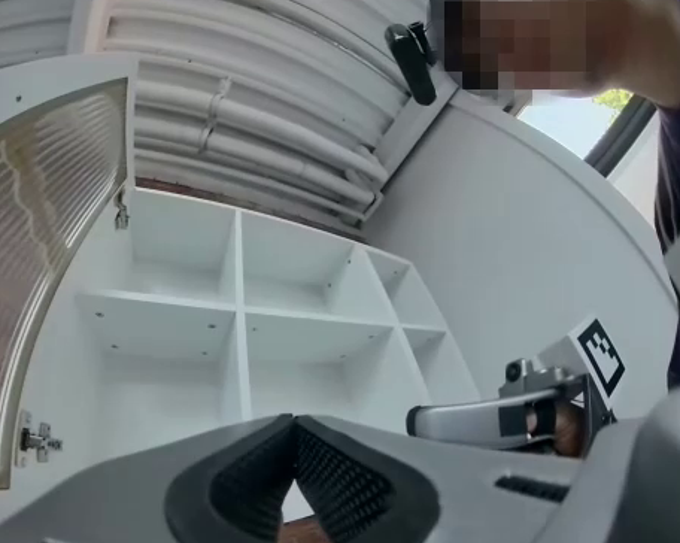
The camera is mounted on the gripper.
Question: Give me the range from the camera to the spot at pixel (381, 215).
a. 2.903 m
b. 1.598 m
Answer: b

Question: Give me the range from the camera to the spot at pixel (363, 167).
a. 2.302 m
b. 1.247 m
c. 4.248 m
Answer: b

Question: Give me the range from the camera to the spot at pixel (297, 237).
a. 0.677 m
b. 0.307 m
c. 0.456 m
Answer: a

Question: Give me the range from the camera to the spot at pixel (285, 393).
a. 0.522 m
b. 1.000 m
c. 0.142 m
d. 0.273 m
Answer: a

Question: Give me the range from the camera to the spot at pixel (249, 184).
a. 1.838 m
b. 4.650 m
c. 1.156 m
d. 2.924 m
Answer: c

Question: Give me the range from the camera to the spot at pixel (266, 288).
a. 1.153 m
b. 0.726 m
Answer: b

